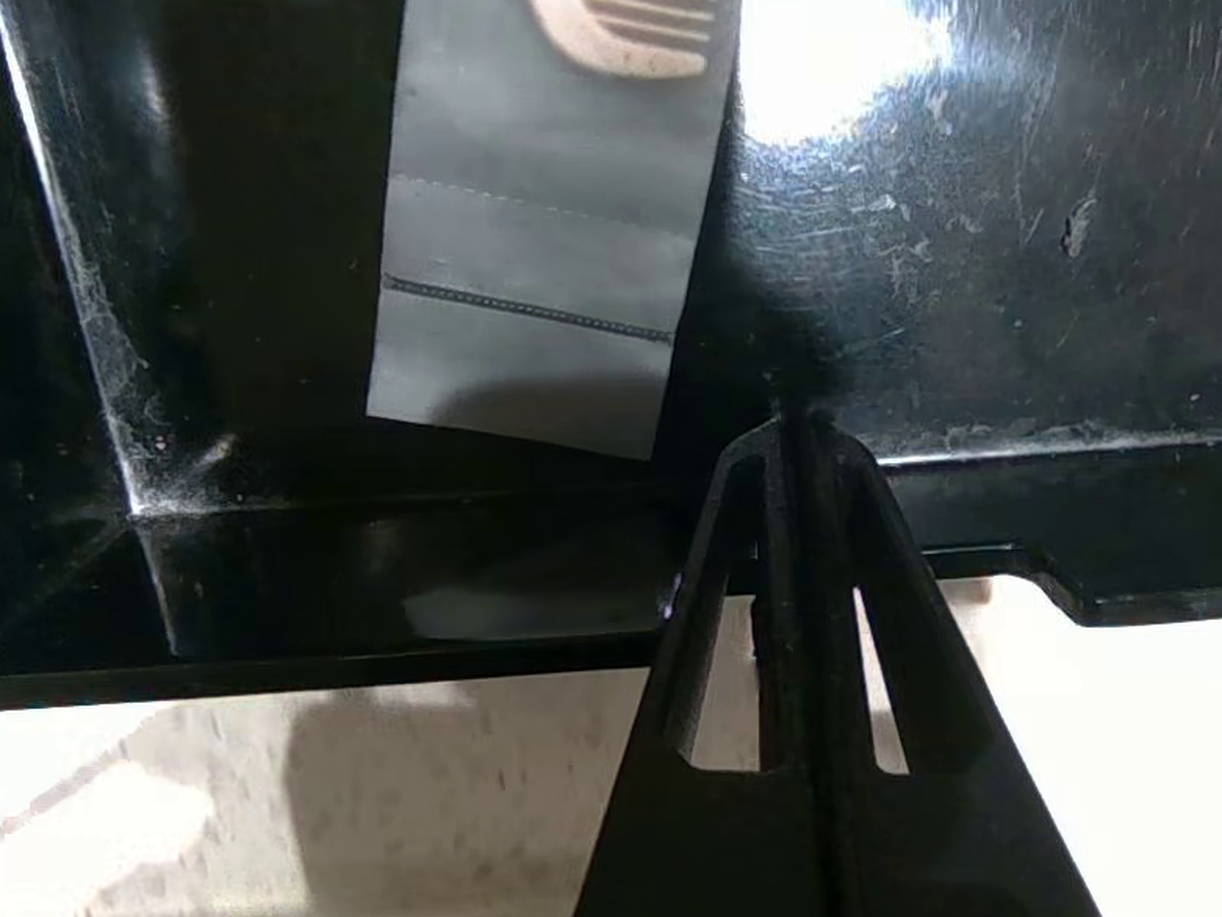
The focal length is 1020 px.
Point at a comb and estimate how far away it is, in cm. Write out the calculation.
Location: (629, 3)
Edges: (531, 6), (718, 6)
Size in pixels = 718 - 531 = 187 px
Actual size ≈ 2.5 cm
Distance from the camera = focal length * actual size / size in pixels = 1020 * 2.5 / 187 = 13.6 cm
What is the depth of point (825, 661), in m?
0.09
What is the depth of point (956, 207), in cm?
14.5
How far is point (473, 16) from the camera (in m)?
0.13
